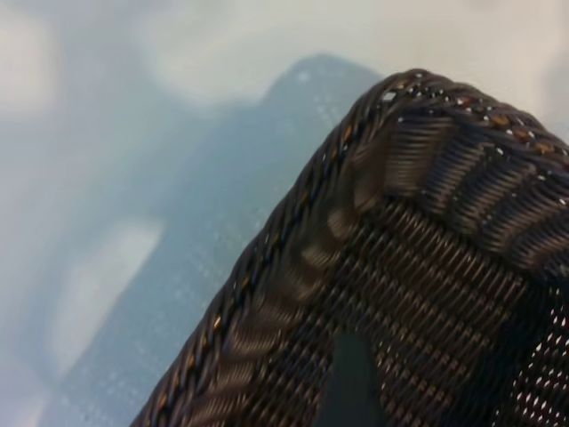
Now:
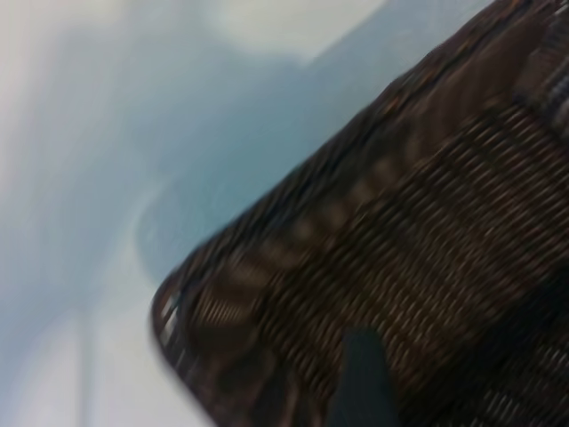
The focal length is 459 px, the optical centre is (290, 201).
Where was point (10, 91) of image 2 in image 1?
out of view
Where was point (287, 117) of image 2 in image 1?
[182, 216]
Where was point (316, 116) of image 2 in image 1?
[212, 208]
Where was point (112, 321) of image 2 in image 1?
out of view
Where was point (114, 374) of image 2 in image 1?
out of view
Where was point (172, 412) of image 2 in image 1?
out of view
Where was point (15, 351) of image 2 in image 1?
out of view
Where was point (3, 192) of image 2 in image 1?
out of view
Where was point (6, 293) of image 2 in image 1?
out of view
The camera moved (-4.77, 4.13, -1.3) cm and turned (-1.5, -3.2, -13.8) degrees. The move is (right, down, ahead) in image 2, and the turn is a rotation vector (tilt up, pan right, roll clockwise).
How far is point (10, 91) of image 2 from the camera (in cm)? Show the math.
Same point in image 1: out of view, so can't triangulate
Estimated depth ~ 31.0 cm
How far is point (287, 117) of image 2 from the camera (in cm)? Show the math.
Same point in image 1: (182, 216)
Lens distortion: small
Without the rotation = (182, 216) rotated by (1.5, 3.2, 13.8) degrees = (209, 181)
Shift in x = 209 - 287 = -78 px
Pixels from centre = 209 - 290 = -81 px
Depth = (focal length * move right - pixels from centre * move ahead) / shift = (459 * (-4.77) - (-81) * (-1.3)) / (-78) = (-2189.43 - 105.3) / (-78) = -2294.73 / (-78) = 29.4 cm
